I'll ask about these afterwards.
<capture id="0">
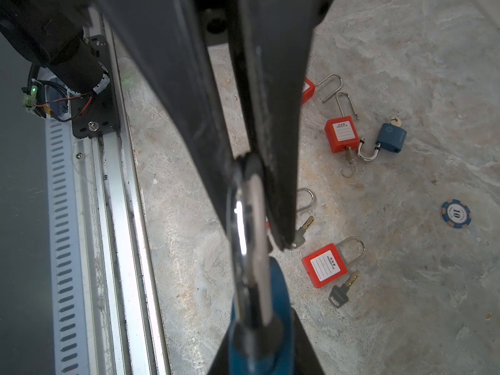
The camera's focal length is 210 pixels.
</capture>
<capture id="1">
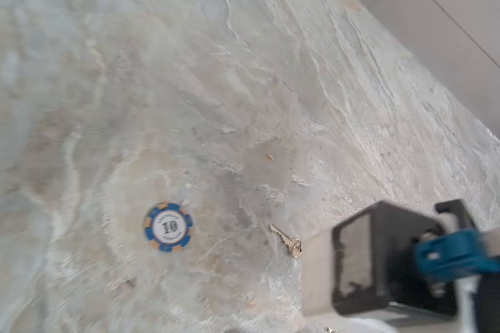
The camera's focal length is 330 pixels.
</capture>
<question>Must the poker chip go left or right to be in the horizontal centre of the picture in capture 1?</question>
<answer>Right</answer>
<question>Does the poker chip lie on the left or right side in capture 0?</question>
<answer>Right</answer>
